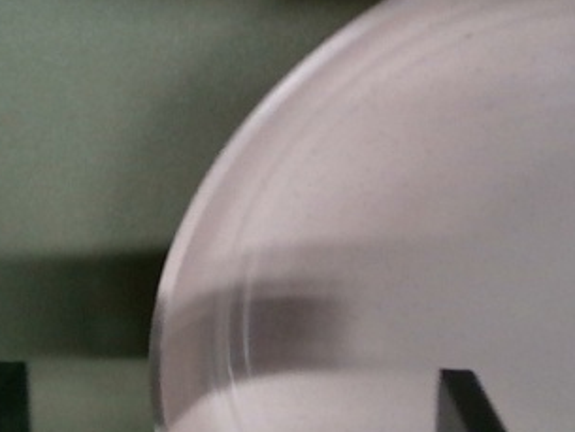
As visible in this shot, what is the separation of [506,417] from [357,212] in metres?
0.071

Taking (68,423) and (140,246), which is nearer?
(140,246)

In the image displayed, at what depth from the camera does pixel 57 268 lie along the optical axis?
6.87 inches

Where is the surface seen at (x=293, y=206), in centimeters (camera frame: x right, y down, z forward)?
(0.1, -0.2, 16.7)

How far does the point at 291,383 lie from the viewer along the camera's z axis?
188 mm

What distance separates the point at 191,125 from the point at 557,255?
91 mm

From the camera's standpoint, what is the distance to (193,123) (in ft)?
0.523

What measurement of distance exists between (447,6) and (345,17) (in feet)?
0.070

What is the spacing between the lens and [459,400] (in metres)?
0.141

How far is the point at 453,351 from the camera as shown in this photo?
186mm

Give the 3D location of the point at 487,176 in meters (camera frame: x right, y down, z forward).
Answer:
(0.045, -0.009, 0.166)

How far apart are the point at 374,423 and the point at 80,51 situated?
0.118 meters

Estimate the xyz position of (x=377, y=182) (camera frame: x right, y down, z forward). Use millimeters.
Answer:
(20, -8, 166)

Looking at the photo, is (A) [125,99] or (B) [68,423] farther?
(B) [68,423]

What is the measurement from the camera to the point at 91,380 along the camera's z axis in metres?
0.188

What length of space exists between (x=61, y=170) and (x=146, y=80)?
2.9cm

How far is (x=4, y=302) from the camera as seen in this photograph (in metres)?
0.178

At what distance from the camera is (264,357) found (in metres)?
0.185

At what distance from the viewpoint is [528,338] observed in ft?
0.607

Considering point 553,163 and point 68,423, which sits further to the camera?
point 68,423
